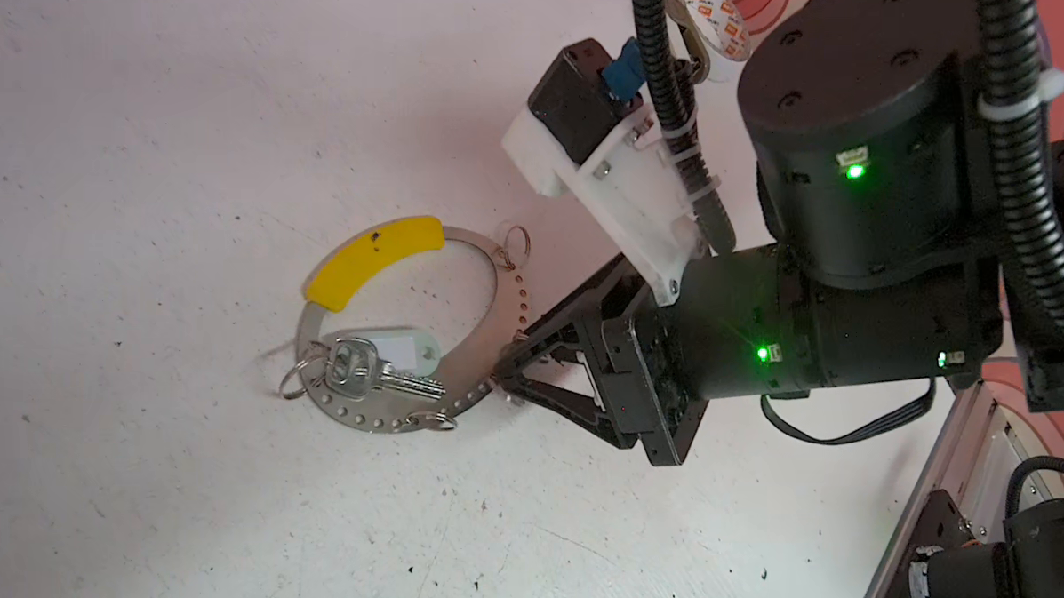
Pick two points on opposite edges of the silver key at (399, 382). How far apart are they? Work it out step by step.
Physical size ≈ 5.4 cm
Edges: (327, 358), (442, 397)
Size in pixels = √((442 − 327)² + (397 − 358)²) = 121 px
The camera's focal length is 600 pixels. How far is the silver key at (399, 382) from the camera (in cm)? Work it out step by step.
Distance = focal length × physical size / size in pixels = 600 × 5.4 / 121 = 26.8 cm
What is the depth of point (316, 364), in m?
0.26
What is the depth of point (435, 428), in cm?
28.7
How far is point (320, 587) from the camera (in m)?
0.24
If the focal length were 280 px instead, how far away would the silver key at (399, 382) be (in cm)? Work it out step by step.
Distance = focal length × physical size / size in pixels = 280 × 5.4 / 121 = 12.5 cm
